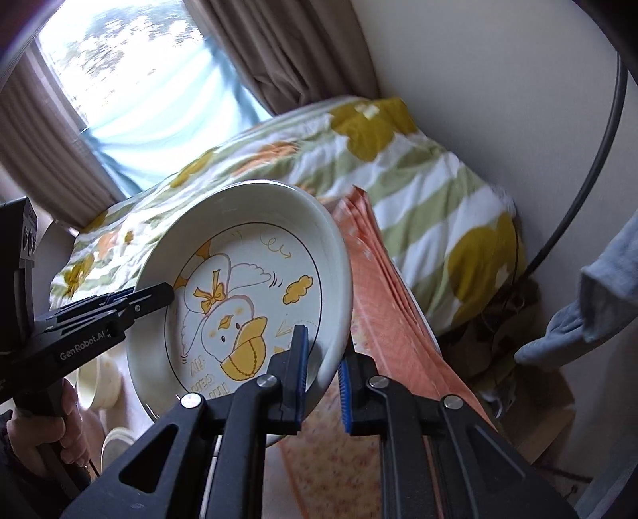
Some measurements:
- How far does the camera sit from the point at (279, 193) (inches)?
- I'd say 5.7 in.
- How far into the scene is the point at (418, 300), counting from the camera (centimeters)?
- Close to 41.6 cm.
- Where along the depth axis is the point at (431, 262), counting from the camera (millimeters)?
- Around 418 mm.
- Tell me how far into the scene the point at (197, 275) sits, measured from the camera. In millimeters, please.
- Approximately 176 mm.
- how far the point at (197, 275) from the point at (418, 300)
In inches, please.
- Around 14.4 in, point to point.
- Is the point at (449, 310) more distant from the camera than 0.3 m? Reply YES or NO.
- YES
